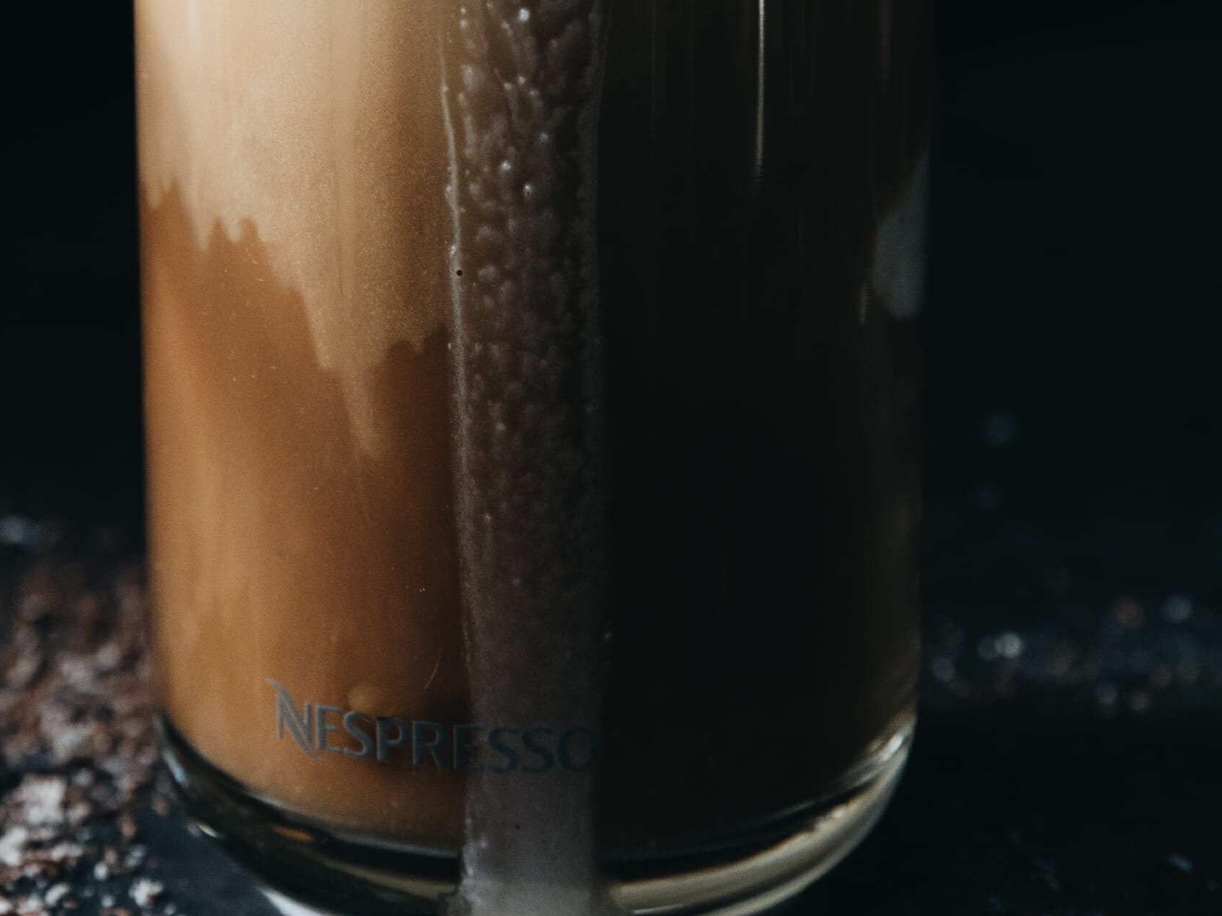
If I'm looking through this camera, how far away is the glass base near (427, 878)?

Approximately 36.6cm.

